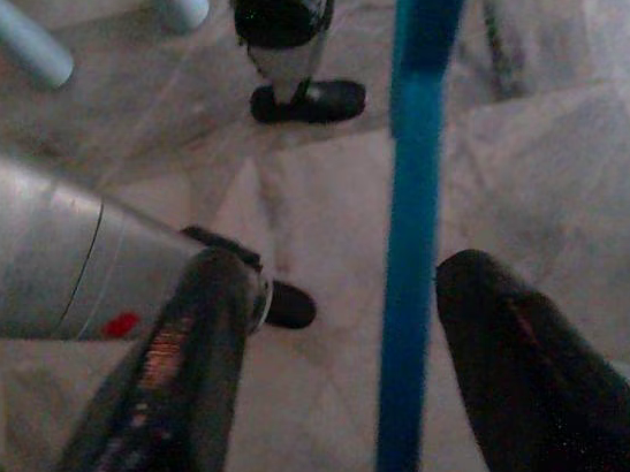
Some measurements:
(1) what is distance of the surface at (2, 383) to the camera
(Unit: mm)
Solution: 794 mm
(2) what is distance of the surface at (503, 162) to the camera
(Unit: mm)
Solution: 693 mm
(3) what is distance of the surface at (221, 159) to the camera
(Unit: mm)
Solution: 755 mm
